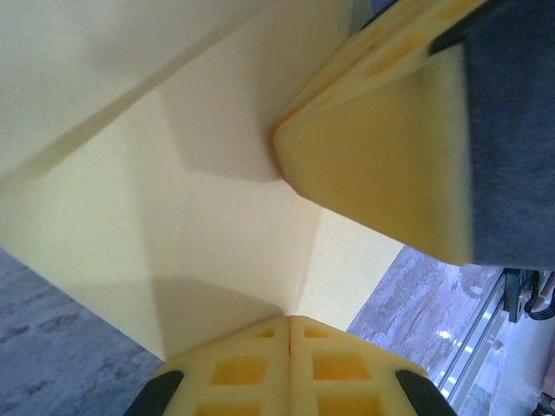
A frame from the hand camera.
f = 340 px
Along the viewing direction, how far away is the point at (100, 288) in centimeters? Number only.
5.8
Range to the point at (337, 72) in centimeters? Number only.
7.0
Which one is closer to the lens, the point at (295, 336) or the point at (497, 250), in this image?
point at (497, 250)
